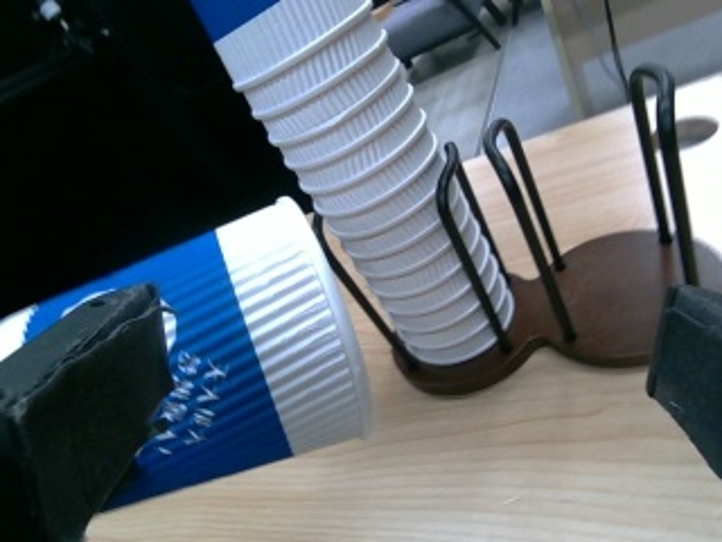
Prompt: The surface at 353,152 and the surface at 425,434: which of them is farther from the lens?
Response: the surface at 425,434

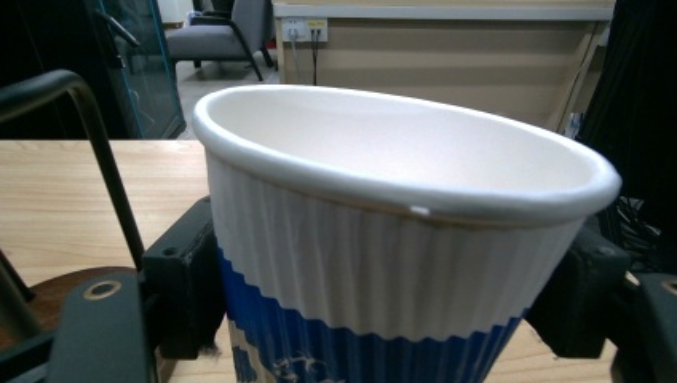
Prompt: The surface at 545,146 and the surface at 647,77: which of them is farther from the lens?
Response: the surface at 647,77

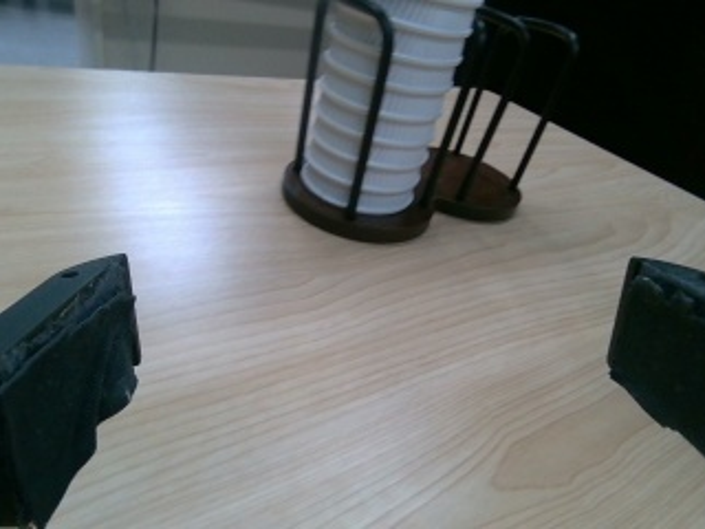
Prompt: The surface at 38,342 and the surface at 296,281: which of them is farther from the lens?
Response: the surface at 296,281

